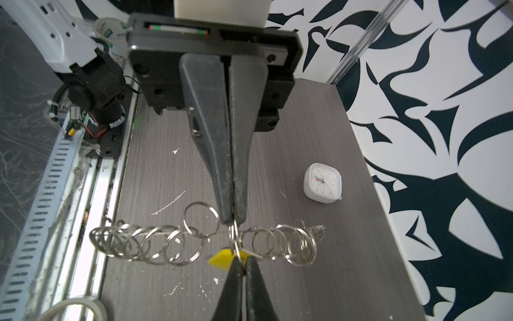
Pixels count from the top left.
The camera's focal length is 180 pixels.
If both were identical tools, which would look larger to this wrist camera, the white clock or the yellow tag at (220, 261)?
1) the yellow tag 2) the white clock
1
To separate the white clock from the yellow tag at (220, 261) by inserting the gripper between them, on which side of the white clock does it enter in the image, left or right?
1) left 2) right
1
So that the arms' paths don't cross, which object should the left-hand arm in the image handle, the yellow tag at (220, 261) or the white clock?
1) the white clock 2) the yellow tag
2
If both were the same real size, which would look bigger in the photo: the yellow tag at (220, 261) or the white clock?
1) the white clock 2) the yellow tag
2
